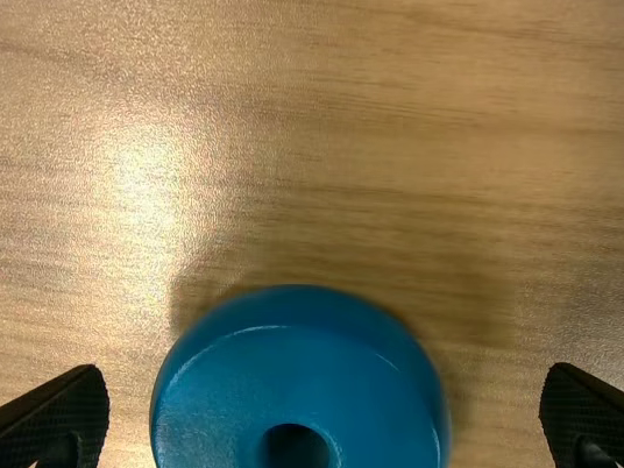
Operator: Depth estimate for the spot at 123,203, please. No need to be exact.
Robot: ~107 millimetres
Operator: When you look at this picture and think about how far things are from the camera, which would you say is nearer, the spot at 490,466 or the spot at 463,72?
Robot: The spot at 463,72
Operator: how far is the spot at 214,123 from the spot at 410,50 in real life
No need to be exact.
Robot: ~44 millimetres
